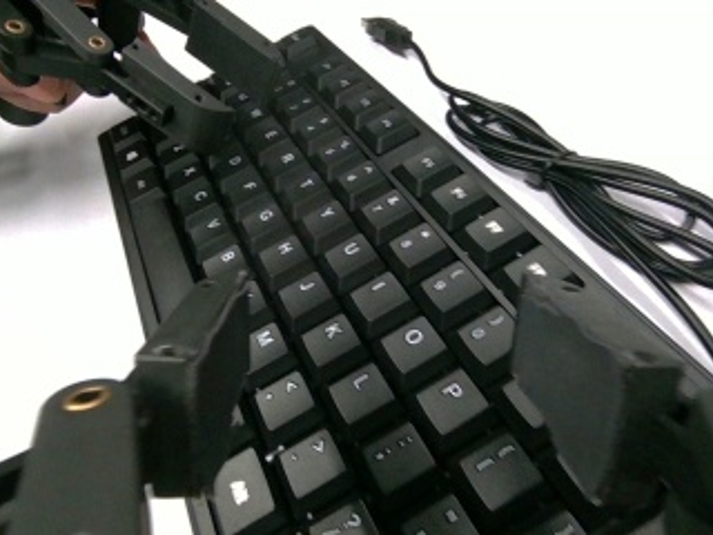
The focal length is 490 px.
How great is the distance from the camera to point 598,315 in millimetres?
77

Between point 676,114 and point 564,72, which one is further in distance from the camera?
point 564,72

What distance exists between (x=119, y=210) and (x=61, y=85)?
2.50 inches

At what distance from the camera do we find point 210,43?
0.195m

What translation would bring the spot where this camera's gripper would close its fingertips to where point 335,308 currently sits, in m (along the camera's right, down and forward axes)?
(-0.010, 0.006, 0.036)

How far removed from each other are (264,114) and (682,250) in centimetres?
16.8

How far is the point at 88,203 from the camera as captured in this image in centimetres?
23.1

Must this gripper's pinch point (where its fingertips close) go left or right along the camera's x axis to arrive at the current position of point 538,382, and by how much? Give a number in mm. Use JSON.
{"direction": "right", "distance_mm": 28}

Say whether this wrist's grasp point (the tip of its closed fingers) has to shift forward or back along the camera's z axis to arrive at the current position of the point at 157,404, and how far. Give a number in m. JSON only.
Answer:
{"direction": "back", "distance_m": 0.048}

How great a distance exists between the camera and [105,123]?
0.888 ft

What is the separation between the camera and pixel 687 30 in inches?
8.75

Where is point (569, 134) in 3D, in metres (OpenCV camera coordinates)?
(0.085, -0.053, 0.198)

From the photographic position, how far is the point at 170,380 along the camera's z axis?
64 mm

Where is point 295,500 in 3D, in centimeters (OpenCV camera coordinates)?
(-1.5, 5.7, 11.8)

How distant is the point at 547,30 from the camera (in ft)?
0.805

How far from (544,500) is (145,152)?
20.6 centimetres

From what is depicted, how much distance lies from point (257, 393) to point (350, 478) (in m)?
0.036

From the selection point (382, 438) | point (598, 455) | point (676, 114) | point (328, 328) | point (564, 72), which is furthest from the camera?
point (564, 72)

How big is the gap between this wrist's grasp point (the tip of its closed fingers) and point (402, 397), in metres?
0.036

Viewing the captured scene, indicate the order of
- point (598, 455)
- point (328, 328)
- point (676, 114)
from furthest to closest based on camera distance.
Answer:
point (676, 114) → point (328, 328) → point (598, 455)

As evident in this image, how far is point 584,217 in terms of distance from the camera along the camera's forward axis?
0.169 meters

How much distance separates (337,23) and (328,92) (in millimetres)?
106

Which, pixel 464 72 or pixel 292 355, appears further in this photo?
pixel 464 72

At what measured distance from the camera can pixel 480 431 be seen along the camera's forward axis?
12.0 cm

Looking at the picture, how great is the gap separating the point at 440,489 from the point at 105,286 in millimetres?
154

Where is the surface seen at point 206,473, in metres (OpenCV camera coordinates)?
(-0.022, 0.030, 0.069)

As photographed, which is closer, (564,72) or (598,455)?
(598,455)
